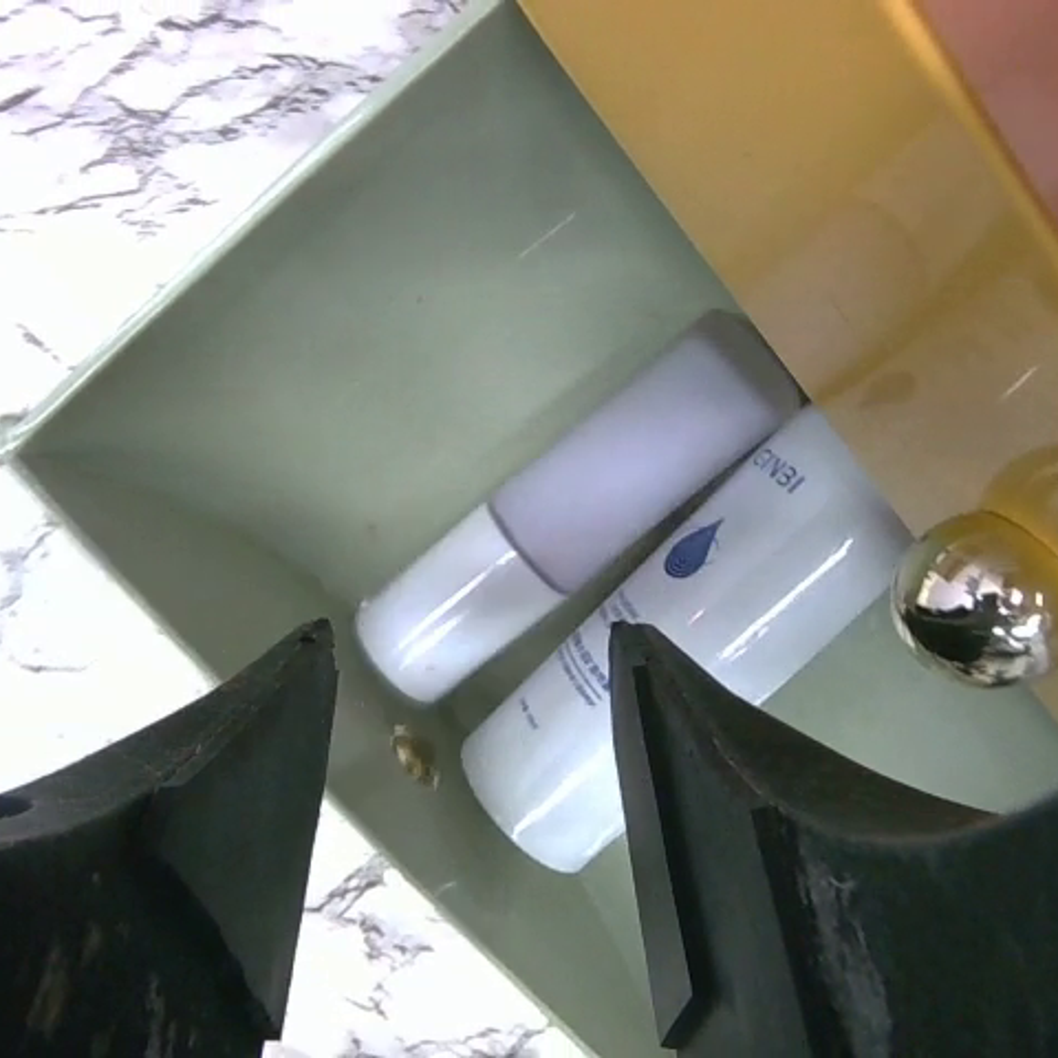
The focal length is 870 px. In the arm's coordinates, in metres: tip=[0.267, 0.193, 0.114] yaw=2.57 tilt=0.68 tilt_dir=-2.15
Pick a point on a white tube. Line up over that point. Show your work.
White tube: pixel (796, 541)
Where the gripper would land: (488, 558)
Error right in the image ≈ 0.073 m
Error up in the image ≈ 0.007 m
Image right, in the arm's axes = (cos(yaw), sin(yaw)) = (cos(2.57), sin(2.57)) = (-0.841, 0.541)
Image up, in the arm's axes = (-sin(yaw), cos(yaw)) = (-0.541, -0.841)
Move = error right × image right + error up × image up = 0.073 × (-0.841, 0.541) + 0.007 × (-0.541, -0.841) = (-0.065, 0.034) m
Goal = tip + move = (0.267, 0.193) + (-0.065, 0.034) = (0.202, 0.227) m
Length of the move = √((-0.065)² + 0.034²) = 0.073 m
Lined up to begin with (within 0.02 m)? 0.073 ≥ 0.02, so no
